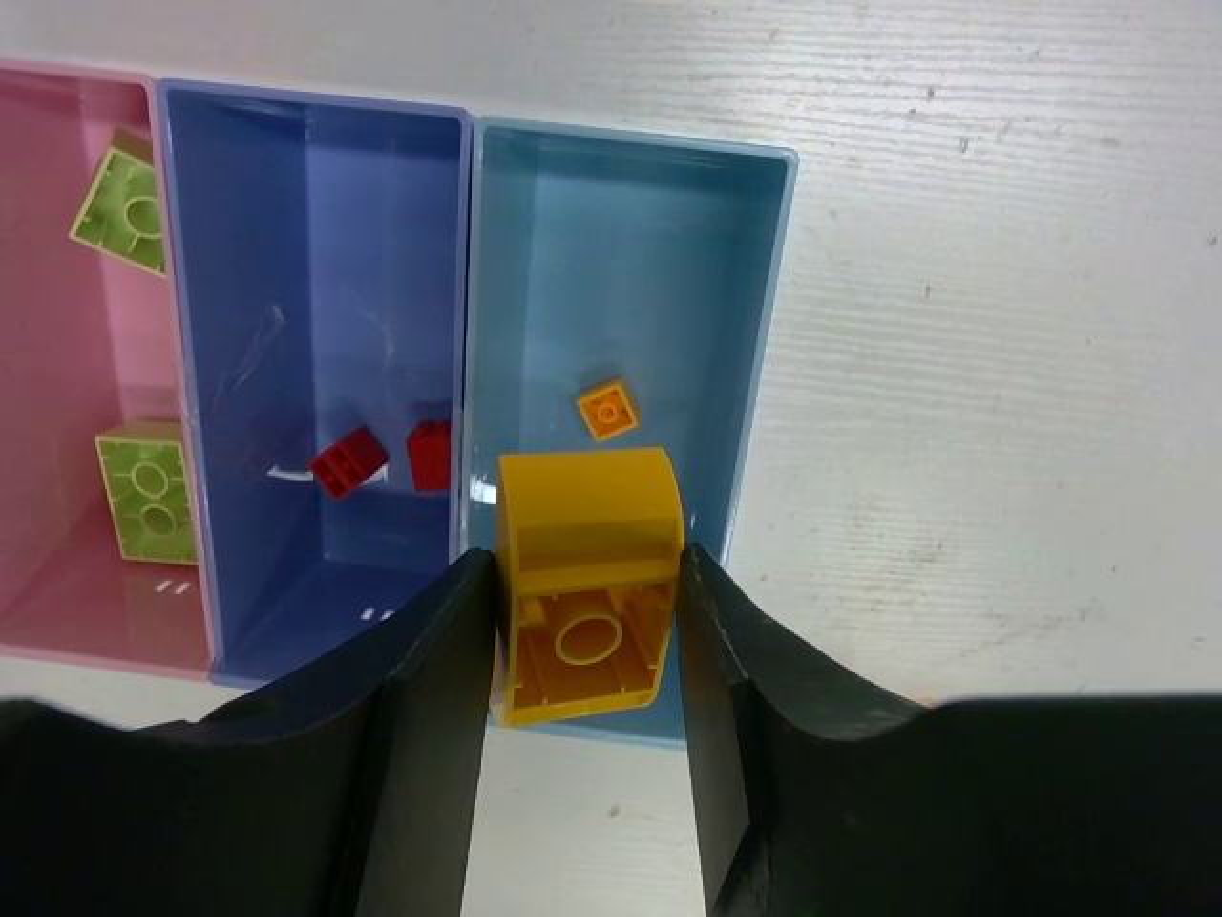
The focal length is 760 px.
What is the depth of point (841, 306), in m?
0.249
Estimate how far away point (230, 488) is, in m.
0.221
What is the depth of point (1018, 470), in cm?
26.4
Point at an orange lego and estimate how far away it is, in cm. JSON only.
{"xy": [587, 520], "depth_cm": 13.2}
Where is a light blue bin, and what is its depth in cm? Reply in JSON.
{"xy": [625, 249], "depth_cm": 24.5}
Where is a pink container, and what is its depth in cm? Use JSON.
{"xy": [90, 363], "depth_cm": 25.9}
